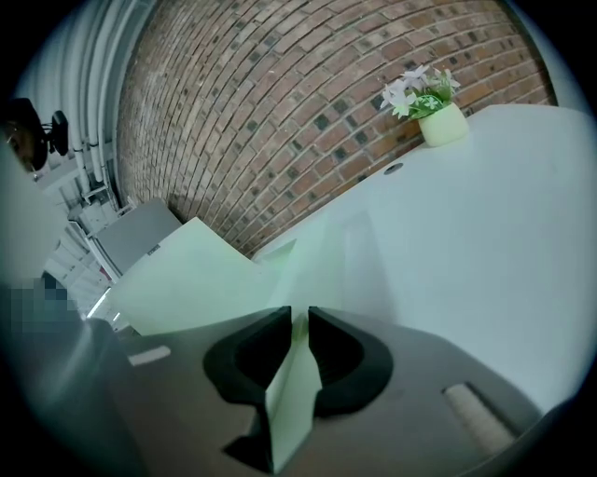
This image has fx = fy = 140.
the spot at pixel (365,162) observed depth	41 cm
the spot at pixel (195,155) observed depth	55 cm
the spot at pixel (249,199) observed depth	63 cm
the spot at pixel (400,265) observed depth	14 cm
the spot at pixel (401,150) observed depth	35 cm
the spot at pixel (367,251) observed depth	20 cm
